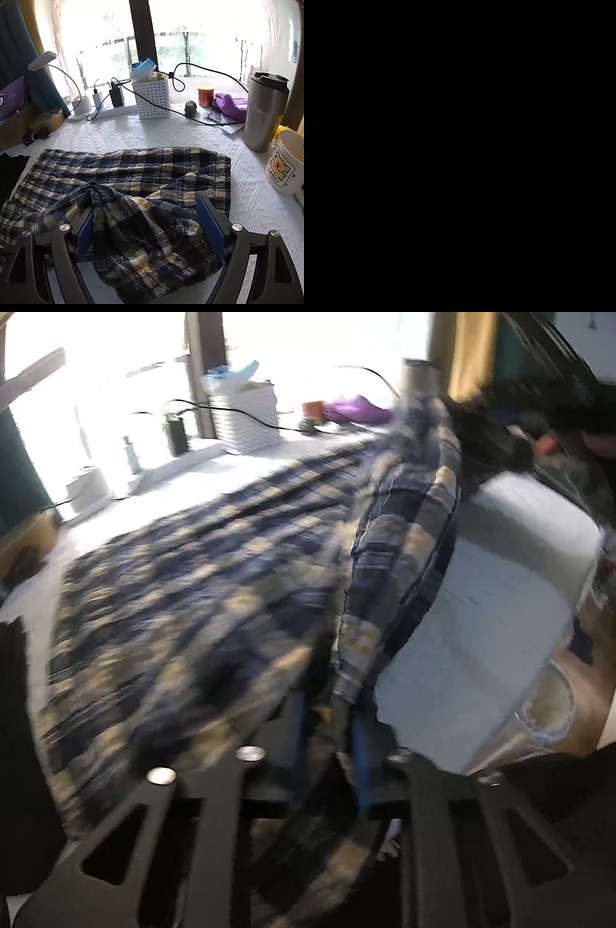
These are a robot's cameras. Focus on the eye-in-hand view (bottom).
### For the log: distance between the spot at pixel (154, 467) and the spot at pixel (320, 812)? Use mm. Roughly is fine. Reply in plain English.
About 509 millimetres.

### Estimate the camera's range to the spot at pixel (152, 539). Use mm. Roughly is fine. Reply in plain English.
Roughly 250 millimetres.

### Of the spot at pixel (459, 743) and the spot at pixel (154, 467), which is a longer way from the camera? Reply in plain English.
The spot at pixel (154, 467) sits farther back.

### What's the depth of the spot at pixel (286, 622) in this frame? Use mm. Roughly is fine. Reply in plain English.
The spot at pixel (286, 622) sits about 162 millimetres away.

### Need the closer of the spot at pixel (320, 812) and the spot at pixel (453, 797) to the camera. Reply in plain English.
That's the spot at pixel (453, 797).

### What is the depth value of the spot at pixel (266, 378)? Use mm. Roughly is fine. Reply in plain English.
344 millimetres.

